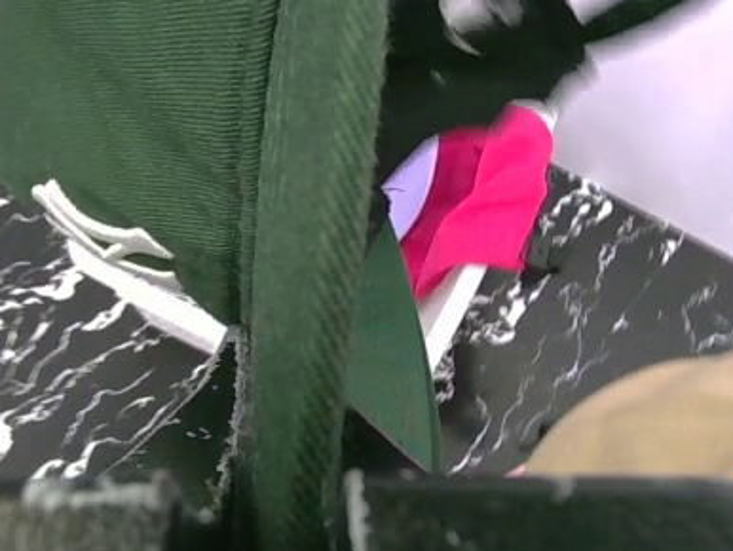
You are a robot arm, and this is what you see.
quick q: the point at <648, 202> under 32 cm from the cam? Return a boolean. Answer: False
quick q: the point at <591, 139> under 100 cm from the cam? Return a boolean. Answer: True
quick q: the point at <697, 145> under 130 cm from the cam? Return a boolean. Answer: True
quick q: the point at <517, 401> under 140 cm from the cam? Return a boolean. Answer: True
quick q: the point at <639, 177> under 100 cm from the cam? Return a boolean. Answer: True
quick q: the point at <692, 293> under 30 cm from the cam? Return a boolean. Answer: False
